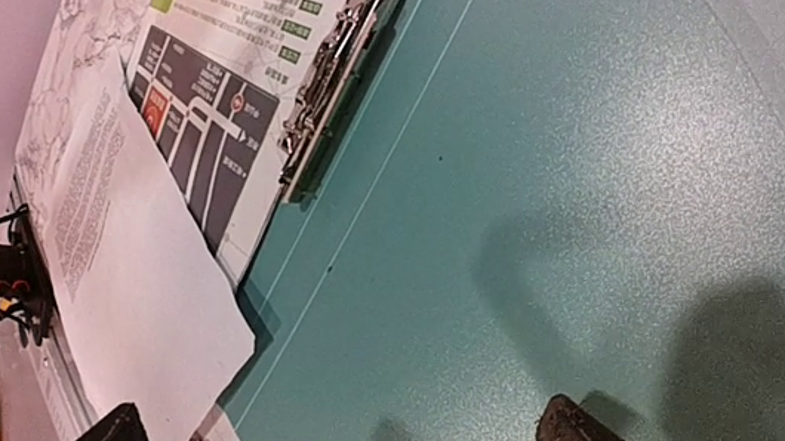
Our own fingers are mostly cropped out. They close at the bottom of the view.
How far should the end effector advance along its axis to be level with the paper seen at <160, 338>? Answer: The paper seen at <160, 338> is 12.9 cm ahead.
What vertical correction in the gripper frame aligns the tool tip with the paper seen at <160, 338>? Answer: Move 9.9 cm down.
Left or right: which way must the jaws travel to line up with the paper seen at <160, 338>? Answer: The paper seen at <160, 338>? left.
